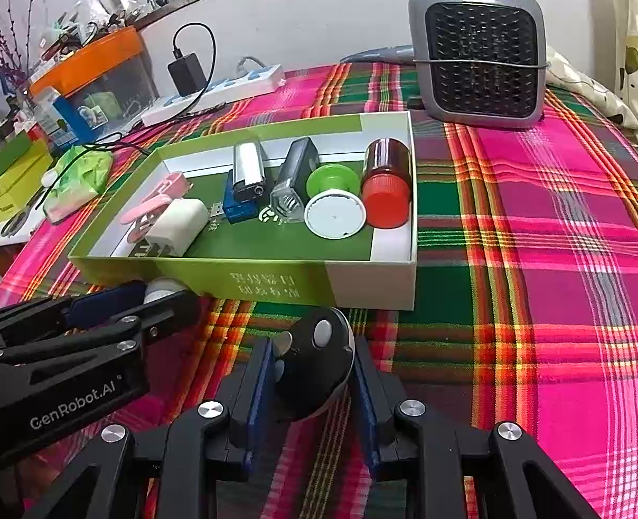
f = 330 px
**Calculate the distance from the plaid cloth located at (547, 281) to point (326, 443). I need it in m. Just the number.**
0.135

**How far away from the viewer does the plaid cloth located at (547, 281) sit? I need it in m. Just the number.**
0.140

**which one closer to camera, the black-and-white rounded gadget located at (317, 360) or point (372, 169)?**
black-and-white rounded gadget located at (317, 360)

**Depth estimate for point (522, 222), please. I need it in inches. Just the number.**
6.7

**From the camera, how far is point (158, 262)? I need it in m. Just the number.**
0.162

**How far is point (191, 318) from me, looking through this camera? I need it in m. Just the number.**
0.155

